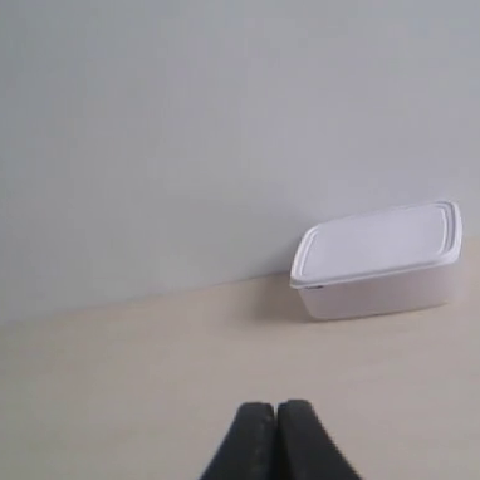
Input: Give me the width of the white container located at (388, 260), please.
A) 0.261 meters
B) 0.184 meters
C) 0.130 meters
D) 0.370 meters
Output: B
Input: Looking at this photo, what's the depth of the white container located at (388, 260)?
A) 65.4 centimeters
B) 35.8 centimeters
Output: A
